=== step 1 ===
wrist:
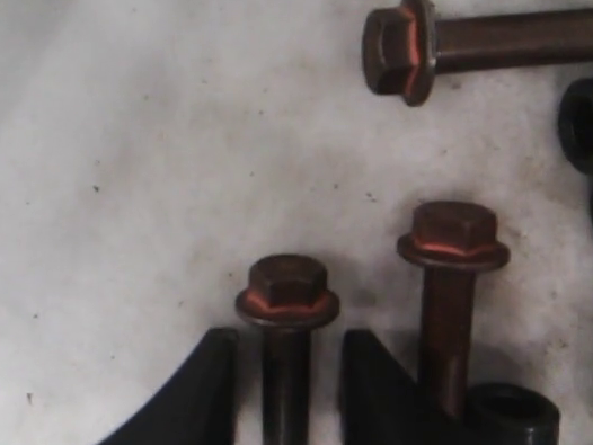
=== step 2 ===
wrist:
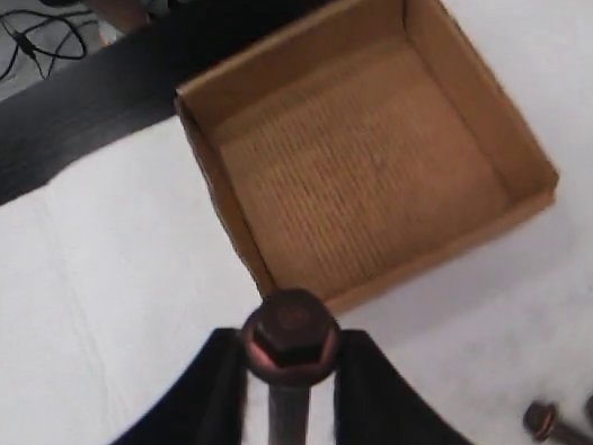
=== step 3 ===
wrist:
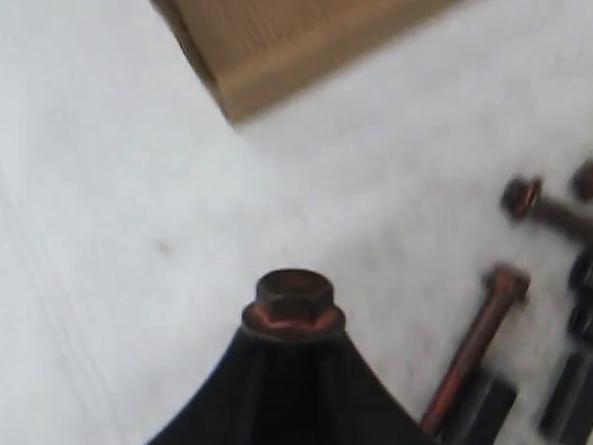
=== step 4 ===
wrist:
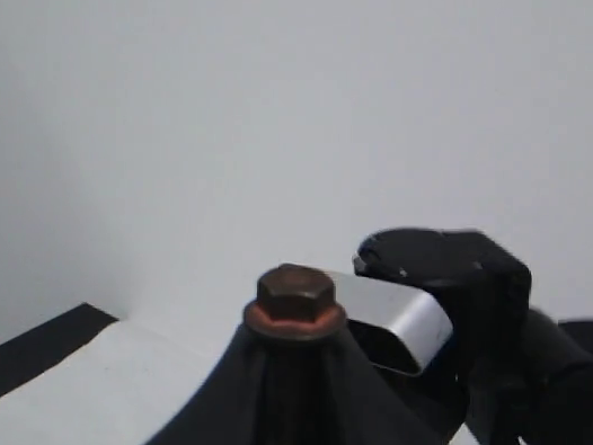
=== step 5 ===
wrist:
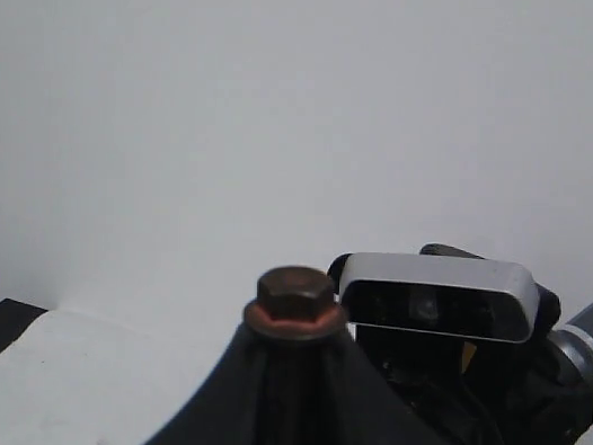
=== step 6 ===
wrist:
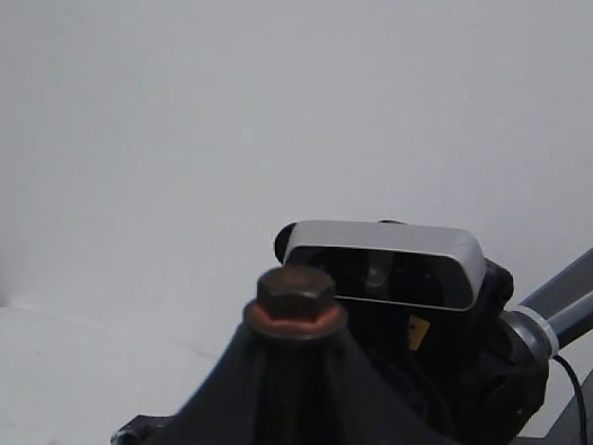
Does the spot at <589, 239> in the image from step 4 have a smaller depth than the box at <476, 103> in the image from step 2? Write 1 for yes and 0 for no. 0
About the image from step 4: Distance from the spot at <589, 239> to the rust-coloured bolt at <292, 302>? about 21.7 inches
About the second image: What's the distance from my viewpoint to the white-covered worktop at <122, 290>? about 13.9 inches
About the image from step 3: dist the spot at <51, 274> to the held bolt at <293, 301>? about 7.0 inches
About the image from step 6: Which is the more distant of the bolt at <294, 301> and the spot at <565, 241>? the spot at <565, 241>
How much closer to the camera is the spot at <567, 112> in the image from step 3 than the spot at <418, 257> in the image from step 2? 4.0 inches
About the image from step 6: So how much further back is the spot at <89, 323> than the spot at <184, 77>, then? about 6.2 inches
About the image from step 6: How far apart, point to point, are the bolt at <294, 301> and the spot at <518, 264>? about 23.2 inches
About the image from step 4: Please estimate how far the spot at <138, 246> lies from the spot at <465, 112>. about 19.0 inches
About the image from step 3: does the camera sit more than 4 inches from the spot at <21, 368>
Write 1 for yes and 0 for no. 1
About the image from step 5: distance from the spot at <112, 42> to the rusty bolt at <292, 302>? about 23.3 inches
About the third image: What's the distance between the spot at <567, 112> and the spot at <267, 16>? about 5.2 inches
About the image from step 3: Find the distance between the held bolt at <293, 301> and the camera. about 3.8 inches
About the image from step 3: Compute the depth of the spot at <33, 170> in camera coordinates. about 9.6 inches
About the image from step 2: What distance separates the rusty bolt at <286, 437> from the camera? about 4.7 inches
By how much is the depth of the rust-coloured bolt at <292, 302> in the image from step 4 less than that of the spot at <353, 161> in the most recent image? 20.0 inches
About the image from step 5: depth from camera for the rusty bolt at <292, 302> about 4.1 inches
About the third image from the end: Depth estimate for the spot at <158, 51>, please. about 26.7 inches
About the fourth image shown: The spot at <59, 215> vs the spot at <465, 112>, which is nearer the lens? the spot at <465, 112>
